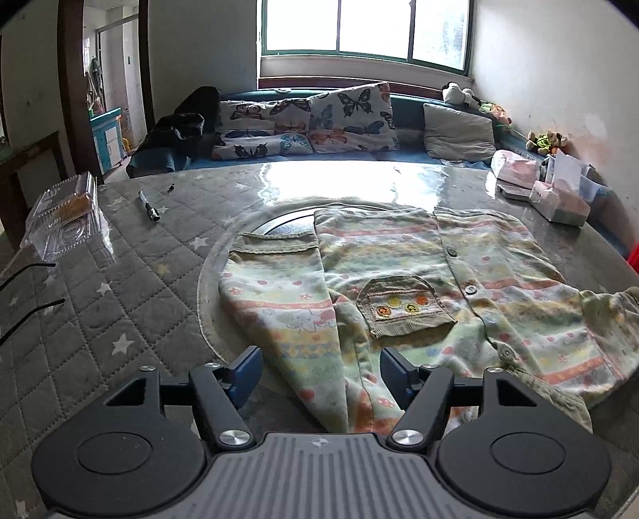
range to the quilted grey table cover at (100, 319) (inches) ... 9.6
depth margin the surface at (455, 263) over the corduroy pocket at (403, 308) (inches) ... 2.1
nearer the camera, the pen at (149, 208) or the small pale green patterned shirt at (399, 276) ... small pale green patterned shirt
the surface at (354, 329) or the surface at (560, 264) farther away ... surface at (560, 264)
